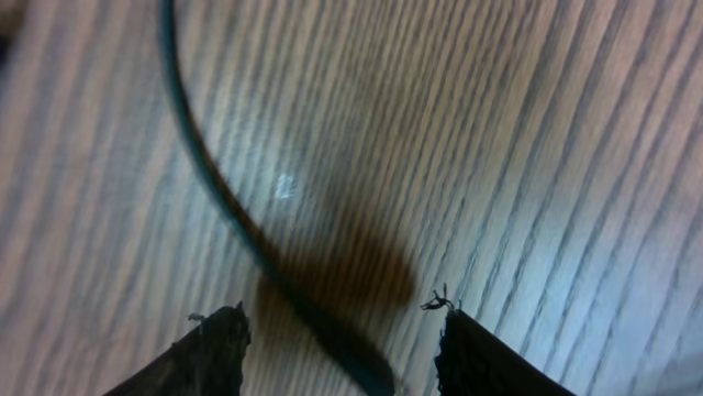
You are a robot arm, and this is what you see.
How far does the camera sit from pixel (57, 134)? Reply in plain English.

4.2 in from the camera.

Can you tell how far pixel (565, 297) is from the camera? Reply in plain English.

Roughly 4.3 in from the viewpoint.

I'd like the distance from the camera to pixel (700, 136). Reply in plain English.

4.0 in, roughly.

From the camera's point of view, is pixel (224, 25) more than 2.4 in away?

Yes

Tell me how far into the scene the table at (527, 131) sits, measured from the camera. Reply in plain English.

Roughly 4.0 in.

